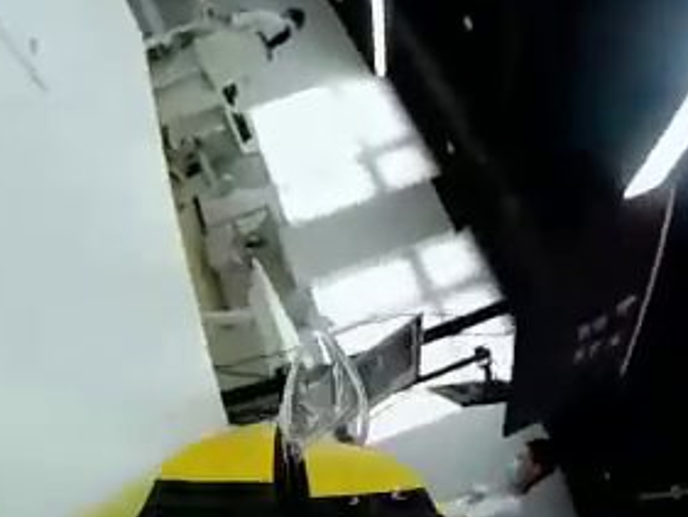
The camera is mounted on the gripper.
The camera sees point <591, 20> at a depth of 250 centimeters.
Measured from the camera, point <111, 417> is 36 centimeters away.
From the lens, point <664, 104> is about 226 centimeters away.
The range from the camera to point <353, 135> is 556 centimeters.
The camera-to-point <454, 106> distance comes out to 465 centimeters.
